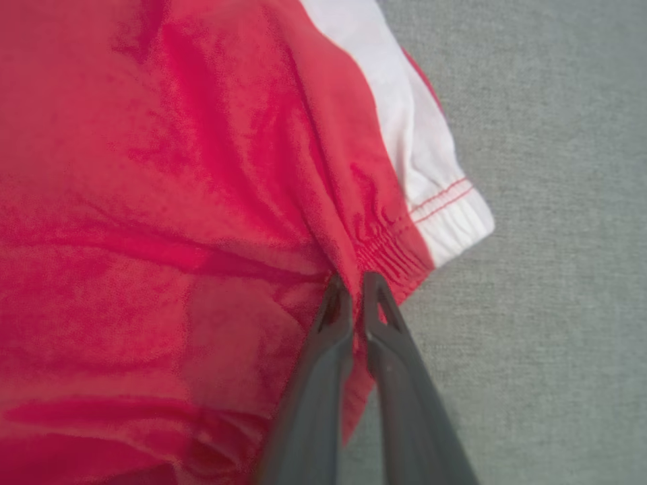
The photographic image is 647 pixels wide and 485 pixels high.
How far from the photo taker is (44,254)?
0.303ft

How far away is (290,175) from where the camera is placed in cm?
9.6

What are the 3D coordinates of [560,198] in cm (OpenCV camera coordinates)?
(8.7, -1.7, 11.2)

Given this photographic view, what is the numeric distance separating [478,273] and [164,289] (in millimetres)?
95

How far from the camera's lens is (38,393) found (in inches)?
3.42

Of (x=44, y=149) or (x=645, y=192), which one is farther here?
(x=645, y=192)

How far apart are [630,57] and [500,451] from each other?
176mm

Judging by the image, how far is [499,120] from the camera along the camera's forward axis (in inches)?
4.48

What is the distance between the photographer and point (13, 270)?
0.300 ft

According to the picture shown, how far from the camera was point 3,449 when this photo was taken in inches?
3.36

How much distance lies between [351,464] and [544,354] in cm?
7.3

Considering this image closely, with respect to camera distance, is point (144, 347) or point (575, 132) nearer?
point (144, 347)

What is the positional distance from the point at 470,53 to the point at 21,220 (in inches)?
5.87

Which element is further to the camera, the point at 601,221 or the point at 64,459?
the point at 601,221

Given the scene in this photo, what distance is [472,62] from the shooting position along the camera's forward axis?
0.117 metres

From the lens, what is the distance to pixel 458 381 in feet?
0.320

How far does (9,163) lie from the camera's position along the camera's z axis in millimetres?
93

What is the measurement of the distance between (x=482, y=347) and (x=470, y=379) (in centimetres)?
1.1

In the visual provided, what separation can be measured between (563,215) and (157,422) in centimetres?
14.5

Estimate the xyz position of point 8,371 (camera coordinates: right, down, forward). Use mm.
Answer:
(-79, 33, 87)

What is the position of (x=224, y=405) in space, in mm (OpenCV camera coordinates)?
(-28, 46, 94)
